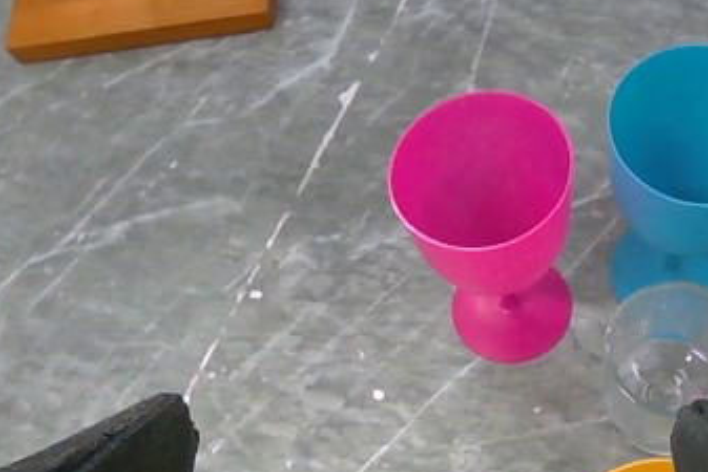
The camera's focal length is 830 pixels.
### In the camera's image, would moving the blue cup at (702, 120) straight to the left head it toward the pink cup at (482, 166)?
Yes.

### Suppose the picture is mirrored top-to-bottom. Is the blue cup at (702, 120) then to the left or right of the pink cup at (482, 166)?
Right.

